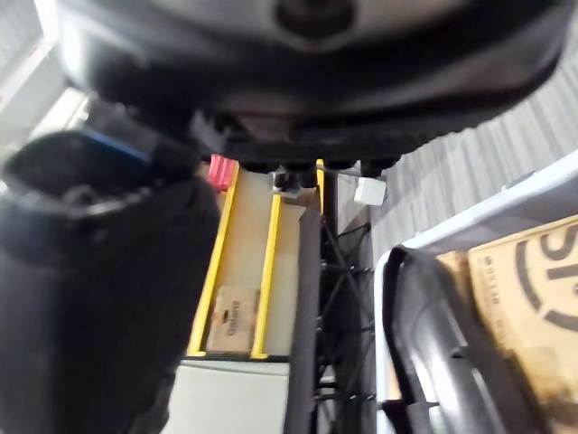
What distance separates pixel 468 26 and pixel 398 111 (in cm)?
1.6

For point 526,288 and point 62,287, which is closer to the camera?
point 62,287

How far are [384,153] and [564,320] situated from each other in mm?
247

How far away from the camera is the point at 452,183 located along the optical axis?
1167 millimetres

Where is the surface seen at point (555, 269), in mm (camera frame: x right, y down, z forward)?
(212, 38, 221)

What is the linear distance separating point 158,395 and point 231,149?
0.060 metres

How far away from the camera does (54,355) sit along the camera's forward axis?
4.7 centimetres

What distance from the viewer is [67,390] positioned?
0.159ft

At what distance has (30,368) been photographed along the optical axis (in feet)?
0.151

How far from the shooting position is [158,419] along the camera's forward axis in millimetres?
66

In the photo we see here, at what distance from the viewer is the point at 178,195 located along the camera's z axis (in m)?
0.058

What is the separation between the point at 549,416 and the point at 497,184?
93.9 centimetres

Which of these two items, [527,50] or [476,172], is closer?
[527,50]

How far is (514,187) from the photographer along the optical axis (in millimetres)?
256

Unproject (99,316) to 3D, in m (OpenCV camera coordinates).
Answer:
(-0.036, 0.017, 0.051)

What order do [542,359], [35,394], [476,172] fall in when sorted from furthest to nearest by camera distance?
[476,172]
[542,359]
[35,394]

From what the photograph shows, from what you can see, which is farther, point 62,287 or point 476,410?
point 476,410

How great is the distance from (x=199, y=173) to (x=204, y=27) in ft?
0.094

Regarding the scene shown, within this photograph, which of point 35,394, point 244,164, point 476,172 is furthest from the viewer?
point 476,172

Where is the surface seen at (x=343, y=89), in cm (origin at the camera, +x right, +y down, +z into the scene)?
(0.9, -2.4, 5.0)

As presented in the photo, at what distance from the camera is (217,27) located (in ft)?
0.141

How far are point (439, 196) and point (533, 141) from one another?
1.389 ft

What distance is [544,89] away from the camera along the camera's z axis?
0.817 m
